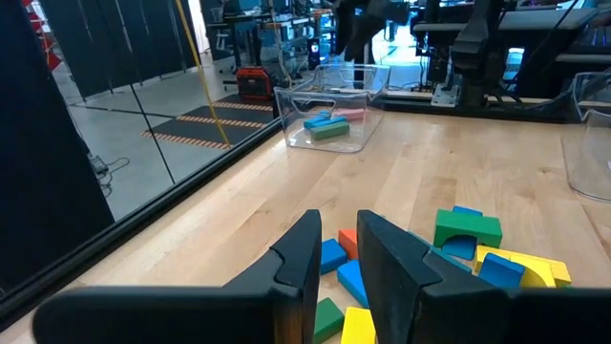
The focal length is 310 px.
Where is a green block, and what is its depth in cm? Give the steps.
Pixel: (454, 224)
Edges: (436, 228), (500, 229)
Span in pixels = sqrt((500 - 436)**2 + (229 - 228)**2) = 64 px
Physical span ~ 6.0 cm
Distance from the camera = focal length * physical span / span in pixels = 310 * 6.0 / 64 = 29.1 cm
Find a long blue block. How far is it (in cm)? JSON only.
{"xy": [334, 257], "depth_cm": 30.3}
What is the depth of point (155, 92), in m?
4.618
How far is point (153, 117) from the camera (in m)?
3.572
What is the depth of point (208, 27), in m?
4.268
